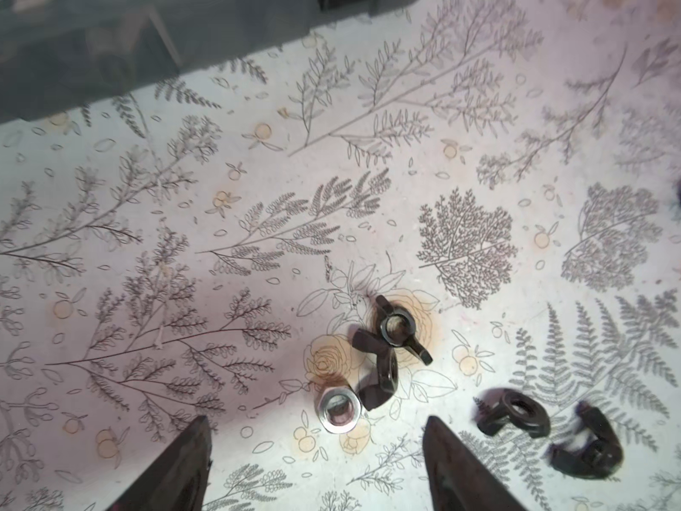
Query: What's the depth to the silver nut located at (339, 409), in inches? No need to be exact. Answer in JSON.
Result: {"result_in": 6}
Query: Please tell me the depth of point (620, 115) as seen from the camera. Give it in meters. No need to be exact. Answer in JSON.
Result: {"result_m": 0.19}
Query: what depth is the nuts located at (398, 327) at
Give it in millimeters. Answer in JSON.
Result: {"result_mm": 156}
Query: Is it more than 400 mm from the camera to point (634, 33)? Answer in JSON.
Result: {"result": false}
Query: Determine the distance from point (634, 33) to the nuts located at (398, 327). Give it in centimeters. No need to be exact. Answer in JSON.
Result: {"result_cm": 23}
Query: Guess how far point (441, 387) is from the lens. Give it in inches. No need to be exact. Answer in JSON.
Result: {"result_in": 6}
